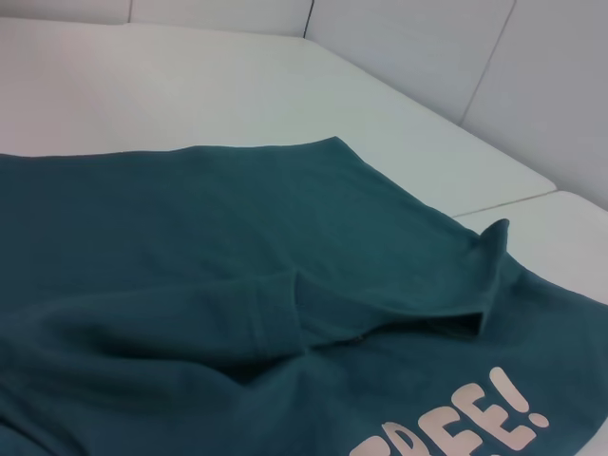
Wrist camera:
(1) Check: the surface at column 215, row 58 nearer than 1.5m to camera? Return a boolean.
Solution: true
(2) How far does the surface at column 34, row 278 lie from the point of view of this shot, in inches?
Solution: Roughly 15.0in from the viewpoint.
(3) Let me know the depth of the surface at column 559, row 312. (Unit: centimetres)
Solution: 52.5cm.
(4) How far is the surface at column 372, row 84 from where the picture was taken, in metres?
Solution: The camera is 1.027m from the surface at column 372, row 84.
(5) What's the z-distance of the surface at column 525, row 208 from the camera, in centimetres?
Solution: Depth: 73.9cm.
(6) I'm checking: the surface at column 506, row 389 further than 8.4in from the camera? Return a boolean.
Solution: true
